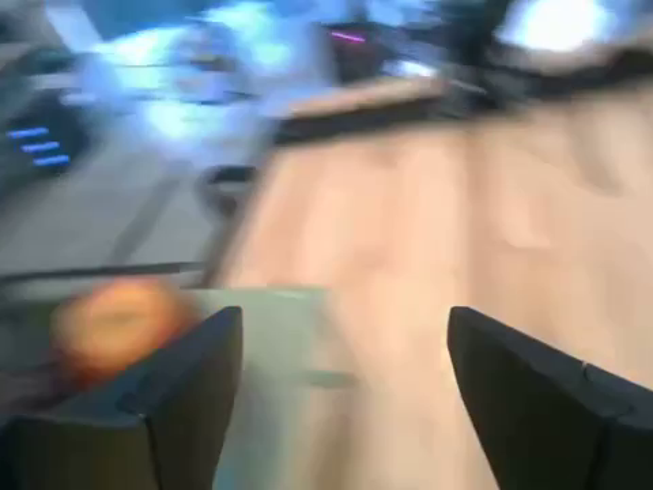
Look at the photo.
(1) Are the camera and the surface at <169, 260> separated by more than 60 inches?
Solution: yes
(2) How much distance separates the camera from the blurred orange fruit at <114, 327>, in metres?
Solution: Close to 0.213 metres.
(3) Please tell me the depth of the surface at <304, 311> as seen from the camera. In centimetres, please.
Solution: It's 33.1 centimetres away.
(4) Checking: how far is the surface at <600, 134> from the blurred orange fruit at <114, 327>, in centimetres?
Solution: Close to 62.4 centimetres.
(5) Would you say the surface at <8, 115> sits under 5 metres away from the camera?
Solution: yes
